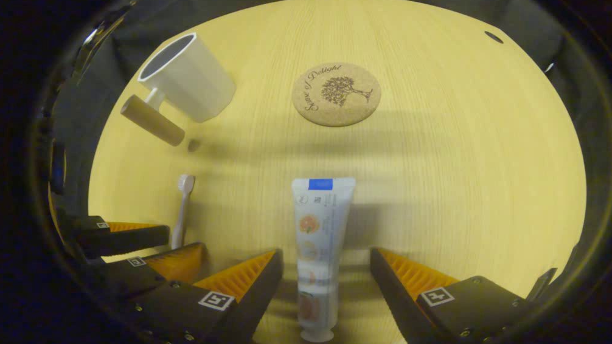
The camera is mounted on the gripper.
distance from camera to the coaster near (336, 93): 0.187 m
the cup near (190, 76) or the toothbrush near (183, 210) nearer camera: The cup
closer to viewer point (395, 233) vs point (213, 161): Point (395, 233)
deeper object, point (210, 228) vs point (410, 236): Point (210, 228)
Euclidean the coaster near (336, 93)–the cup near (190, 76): 0.151 m
